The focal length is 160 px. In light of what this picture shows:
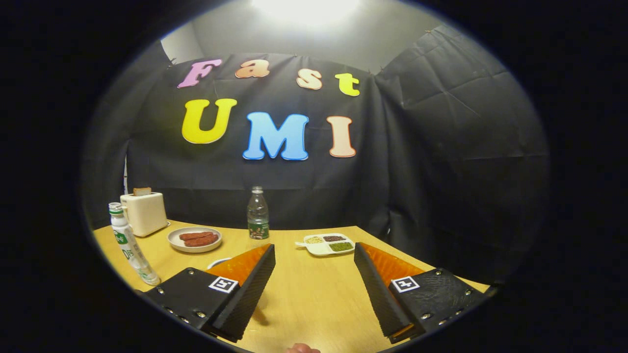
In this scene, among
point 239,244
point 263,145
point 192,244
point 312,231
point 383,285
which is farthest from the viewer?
point 263,145

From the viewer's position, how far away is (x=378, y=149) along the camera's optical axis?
3.338 feet

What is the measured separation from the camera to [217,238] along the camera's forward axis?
0.422m

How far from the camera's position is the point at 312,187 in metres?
0.932

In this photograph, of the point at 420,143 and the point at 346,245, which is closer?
the point at 346,245

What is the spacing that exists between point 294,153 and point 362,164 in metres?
0.458

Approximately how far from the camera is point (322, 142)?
95.3cm

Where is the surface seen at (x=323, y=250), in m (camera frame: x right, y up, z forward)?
(0.011, -0.231, 0.436)

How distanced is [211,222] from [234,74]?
1.106 m

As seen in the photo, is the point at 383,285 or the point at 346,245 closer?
the point at 383,285

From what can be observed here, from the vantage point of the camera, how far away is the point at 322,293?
241 mm

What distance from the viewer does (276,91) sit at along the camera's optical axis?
0.852 metres

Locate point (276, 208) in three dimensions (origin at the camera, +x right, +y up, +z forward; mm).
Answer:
(-236, -161, 858)

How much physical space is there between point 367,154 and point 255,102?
82.7 centimetres

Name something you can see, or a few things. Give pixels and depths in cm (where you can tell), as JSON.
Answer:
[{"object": "clear bottle", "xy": [257, 213]}, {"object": "cream toaster", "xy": [145, 211]}, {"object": "plate", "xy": [195, 239], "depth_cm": 34.9}, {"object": "wooden table", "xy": [308, 294], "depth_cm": 23.9}]

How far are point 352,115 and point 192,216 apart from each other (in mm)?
1257

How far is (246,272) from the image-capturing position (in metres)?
0.085

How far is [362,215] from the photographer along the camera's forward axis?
1029mm
